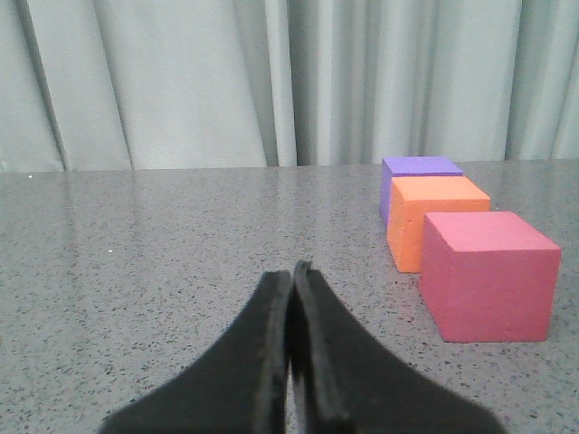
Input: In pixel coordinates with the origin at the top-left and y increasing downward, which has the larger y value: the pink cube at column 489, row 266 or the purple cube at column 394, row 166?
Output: the pink cube
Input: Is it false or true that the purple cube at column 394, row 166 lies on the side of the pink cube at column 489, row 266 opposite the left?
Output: false
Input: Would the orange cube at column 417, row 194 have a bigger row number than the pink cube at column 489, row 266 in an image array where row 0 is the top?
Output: no
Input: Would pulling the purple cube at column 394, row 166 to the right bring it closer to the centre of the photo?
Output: no
